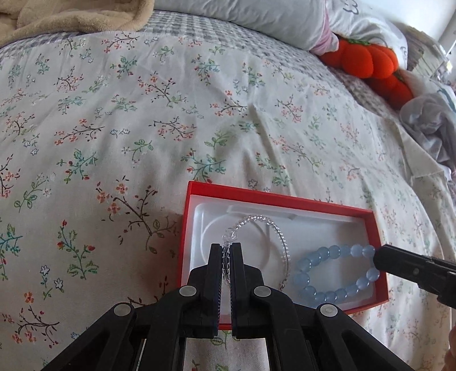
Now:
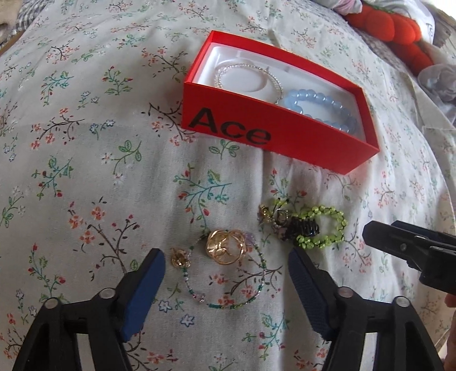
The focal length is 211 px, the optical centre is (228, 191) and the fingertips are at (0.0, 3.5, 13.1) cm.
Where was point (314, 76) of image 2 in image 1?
[322, 216]
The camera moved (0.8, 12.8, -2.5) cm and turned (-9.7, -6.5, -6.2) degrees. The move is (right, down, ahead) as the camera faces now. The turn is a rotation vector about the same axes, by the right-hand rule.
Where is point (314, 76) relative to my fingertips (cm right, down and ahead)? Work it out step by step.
Same point in image 1: (322, 216)
Lens distortion: too large to triangulate
Depth by eye ≈ 18.9 cm
Right of the camera ≈ 9.3 cm
Down from the camera ≈ -12.4 cm
From the fingertips = (right, down, depth) - fingertips = (9.3, -12.4, 18.9) - (0.0, 3.5, 13.1) = (9.3, -15.9, 5.8) cm
Between the fingers? no
